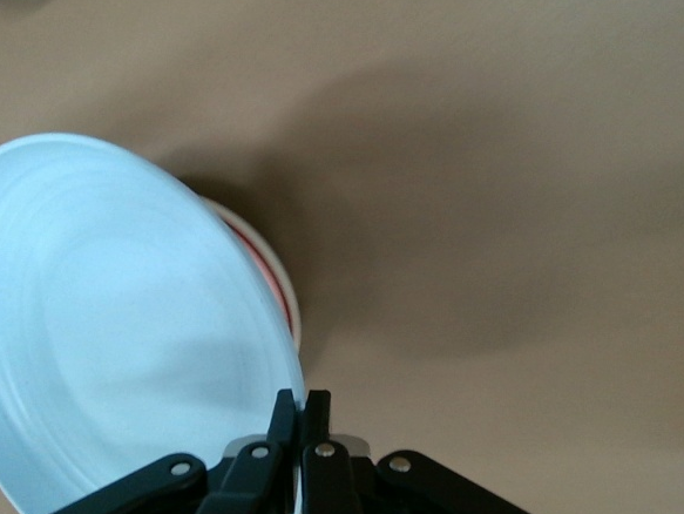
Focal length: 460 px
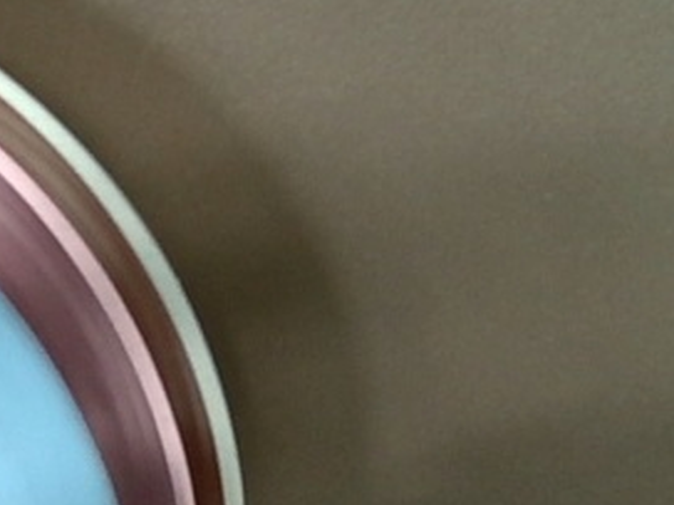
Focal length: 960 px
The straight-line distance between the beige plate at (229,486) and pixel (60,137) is 3.0 in.
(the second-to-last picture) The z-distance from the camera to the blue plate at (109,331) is 8.2 in.
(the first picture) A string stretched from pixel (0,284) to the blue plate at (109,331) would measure 2.1 in.
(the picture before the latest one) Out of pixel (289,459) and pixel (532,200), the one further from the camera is pixel (532,200).
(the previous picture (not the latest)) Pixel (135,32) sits 12.2 in from the camera.
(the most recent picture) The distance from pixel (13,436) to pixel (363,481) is 2.8 in.
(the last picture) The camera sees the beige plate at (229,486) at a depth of 7.1 in.
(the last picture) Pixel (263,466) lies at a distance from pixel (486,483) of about 1.7 in.
